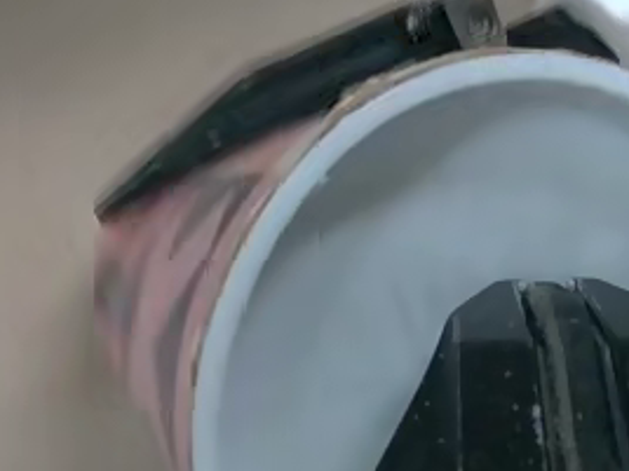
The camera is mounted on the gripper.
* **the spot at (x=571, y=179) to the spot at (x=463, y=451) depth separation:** 3.7 cm
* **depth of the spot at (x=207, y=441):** 8.9 cm
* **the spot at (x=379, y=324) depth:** 10.3 cm
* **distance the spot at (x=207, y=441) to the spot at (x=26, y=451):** 13.1 cm
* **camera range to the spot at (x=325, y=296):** 10.0 cm
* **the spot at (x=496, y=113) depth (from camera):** 9.7 cm
